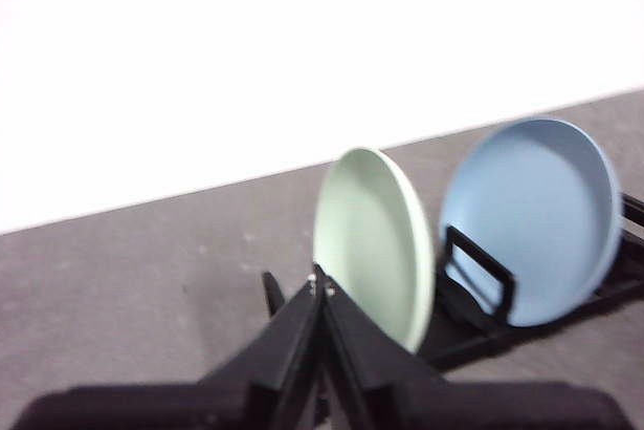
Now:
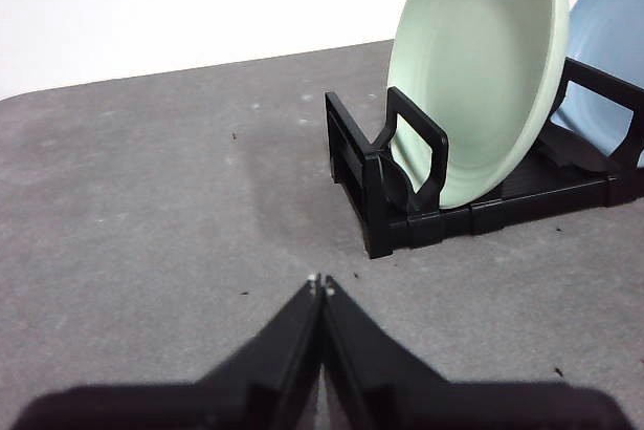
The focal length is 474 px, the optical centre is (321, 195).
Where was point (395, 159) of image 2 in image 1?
hidden
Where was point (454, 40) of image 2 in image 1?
[362, 227]
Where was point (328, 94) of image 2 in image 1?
[265, 274]
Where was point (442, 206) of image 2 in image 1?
hidden
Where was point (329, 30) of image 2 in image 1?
[266, 160]
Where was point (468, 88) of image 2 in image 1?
[375, 271]
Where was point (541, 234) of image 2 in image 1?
hidden
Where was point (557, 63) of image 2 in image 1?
[426, 291]
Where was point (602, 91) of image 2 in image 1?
[479, 260]
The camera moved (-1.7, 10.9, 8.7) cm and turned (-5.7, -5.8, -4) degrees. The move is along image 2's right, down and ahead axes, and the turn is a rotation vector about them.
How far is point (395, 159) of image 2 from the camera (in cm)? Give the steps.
Same point in image 1: hidden, so can't triangulate
Depth ≈ 39.9 cm
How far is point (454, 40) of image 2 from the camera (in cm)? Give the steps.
Same point in image 1: (362, 227)
Lens distortion: small
Without the rotation = (362, 227) rotated by (5.7, 5.8, 4) degrees = (410, 184)
Parallax in y = 184 − 40 = 144 px
Pixels from centre = 184 − 195 = -11 px
Depth = (focal length × move down − pixels from centre × move ahead) ÷ parallax = (474 × 10.9 − (-11) × 8.7) ÷ 144 = (5166.6 − (-95.7)) ÷ 144 = 5262.3 ÷ 144 = 36.5 cm
